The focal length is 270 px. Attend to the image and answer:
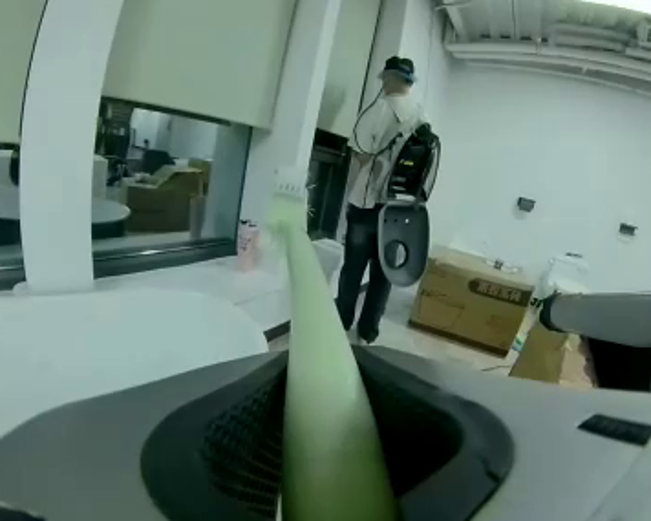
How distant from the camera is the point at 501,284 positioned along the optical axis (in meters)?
1.634

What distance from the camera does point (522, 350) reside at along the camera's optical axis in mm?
1300

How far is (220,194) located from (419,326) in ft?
5.174

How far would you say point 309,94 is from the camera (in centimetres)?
109.8

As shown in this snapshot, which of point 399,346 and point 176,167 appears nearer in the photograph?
point 176,167

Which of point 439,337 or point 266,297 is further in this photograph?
point 439,337

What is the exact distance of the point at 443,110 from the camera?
2640mm

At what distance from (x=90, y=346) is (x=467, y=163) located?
3341mm

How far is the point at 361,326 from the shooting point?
1665 millimetres

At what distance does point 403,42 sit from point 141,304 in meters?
2.188

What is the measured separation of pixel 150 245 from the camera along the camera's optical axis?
3.834 feet

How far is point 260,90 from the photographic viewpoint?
108.3cm

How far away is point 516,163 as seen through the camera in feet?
8.158

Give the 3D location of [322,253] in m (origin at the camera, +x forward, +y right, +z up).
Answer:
(1.854, -0.018, 0.047)

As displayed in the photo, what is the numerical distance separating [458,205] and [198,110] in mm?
2816

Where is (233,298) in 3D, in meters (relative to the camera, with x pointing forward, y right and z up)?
(1.222, -0.412, -0.180)

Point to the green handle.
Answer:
[331, 467]

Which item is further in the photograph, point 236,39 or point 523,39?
point 523,39
